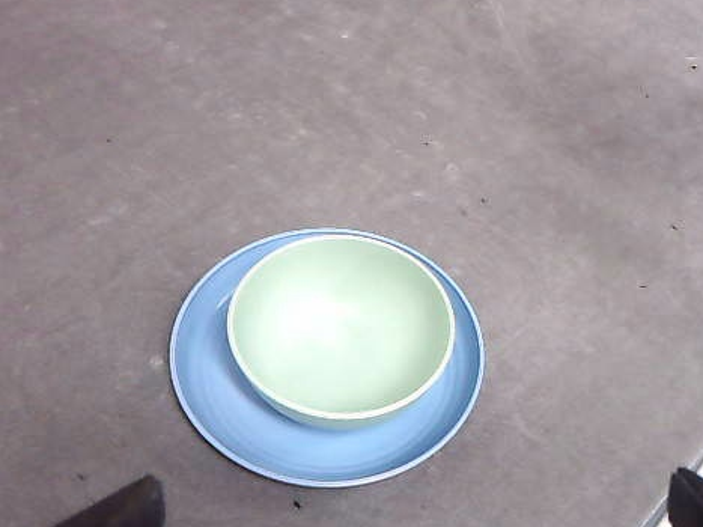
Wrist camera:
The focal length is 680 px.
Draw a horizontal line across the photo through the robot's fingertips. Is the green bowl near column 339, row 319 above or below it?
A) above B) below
A) above
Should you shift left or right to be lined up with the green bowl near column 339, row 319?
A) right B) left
B) left
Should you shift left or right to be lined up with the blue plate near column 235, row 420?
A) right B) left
B) left
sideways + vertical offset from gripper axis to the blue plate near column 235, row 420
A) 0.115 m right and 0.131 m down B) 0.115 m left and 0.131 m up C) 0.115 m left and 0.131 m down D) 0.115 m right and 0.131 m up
C) 0.115 m left and 0.131 m down
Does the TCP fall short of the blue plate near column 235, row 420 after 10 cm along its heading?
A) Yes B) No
A) Yes
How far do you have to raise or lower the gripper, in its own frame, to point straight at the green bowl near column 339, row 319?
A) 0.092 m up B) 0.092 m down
B) 0.092 m down
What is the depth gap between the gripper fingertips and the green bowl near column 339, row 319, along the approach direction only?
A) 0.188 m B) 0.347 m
B) 0.347 m
